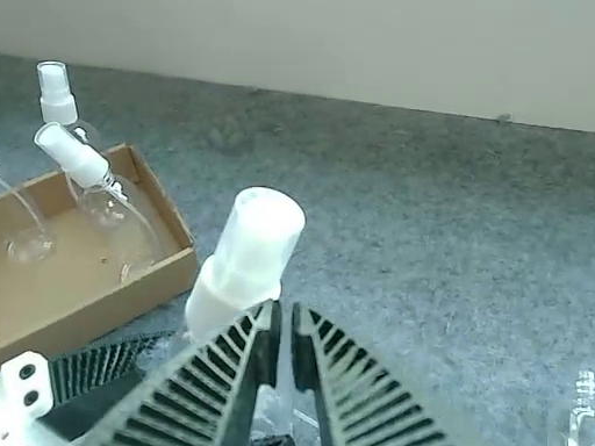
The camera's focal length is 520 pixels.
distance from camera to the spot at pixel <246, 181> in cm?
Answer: 48.5 cm
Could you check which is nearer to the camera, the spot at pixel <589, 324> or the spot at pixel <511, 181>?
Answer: The spot at pixel <589, 324>
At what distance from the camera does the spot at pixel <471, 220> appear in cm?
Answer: 43.0 cm
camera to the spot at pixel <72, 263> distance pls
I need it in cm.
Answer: 43.7 cm
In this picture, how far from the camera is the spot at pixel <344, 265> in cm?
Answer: 41.2 cm
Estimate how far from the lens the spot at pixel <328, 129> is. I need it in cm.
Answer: 52.2 cm
